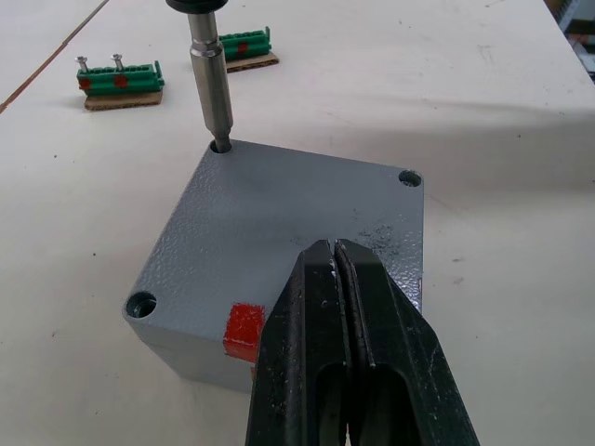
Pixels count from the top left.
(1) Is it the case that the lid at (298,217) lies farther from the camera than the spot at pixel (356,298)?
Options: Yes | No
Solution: Yes
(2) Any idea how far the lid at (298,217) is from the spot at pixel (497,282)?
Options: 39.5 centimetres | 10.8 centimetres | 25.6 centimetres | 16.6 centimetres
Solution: 10.8 centimetres
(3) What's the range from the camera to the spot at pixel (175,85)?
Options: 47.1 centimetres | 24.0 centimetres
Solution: 24.0 centimetres
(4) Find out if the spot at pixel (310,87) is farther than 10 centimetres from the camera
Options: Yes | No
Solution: Yes
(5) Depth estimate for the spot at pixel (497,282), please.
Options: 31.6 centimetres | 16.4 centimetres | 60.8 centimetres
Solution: 16.4 centimetres
